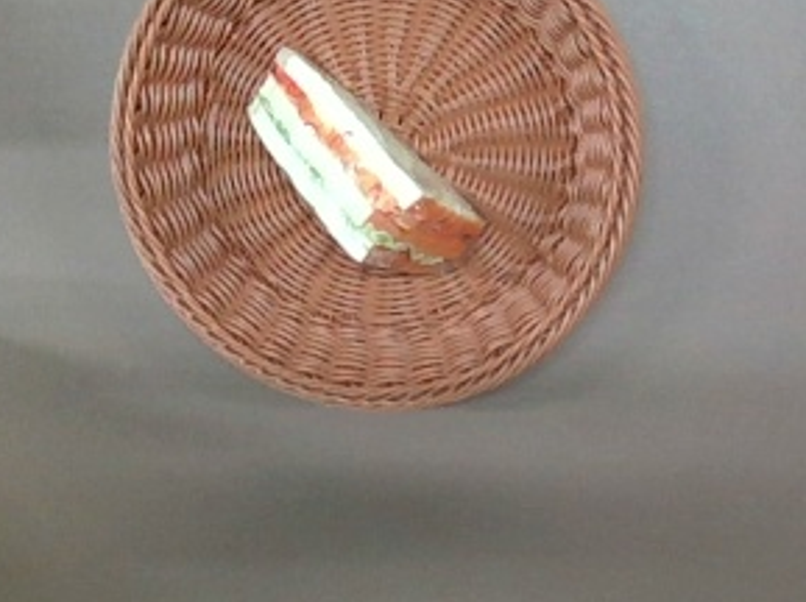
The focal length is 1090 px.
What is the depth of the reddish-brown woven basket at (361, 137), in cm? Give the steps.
Actual span ≈ 28.6 cm
Opposite edges: (119, 97), (636, 183)
Span in pixels = sqrt((636 - 119)^2 + (183 - 97)^2) = 524 px
Depth = focal length * actual span / span in pixels = 1090 * 28.6 / 524 = 59.5 cm
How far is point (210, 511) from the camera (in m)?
0.692
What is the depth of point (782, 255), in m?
0.667
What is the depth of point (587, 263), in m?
0.612
